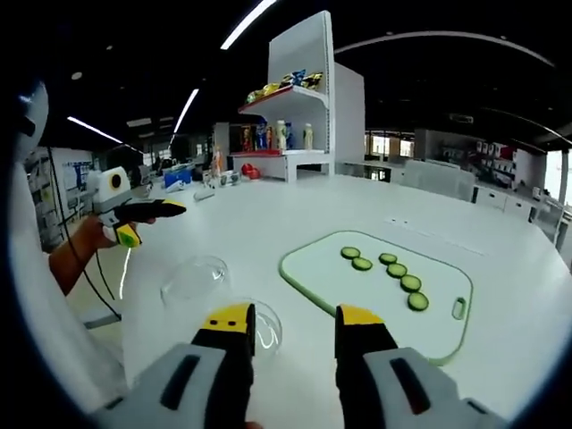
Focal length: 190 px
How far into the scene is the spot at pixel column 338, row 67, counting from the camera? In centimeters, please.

243.4 centimeters

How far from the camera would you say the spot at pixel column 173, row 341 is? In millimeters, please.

136 millimeters

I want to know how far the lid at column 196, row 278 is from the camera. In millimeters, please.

247 millimeters

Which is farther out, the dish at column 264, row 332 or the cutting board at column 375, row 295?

the cutting board

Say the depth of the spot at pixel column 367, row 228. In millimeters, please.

415 millimeters

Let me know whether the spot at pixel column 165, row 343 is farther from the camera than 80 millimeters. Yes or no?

yes

